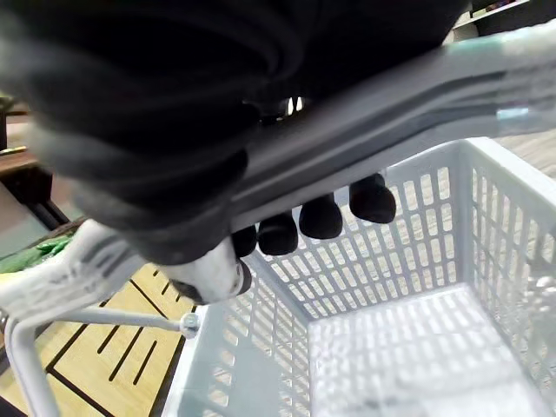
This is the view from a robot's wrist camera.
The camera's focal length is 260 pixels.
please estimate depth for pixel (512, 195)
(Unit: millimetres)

approximately 174 mm

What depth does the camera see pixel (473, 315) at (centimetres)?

approximately 29.4 cm

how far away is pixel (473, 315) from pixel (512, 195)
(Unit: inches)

approximately 7.3 in

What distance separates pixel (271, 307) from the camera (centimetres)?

approximately 31.9 cm

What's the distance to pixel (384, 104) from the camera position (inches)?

approximately 2.4 in

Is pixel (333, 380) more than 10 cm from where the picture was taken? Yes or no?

yes

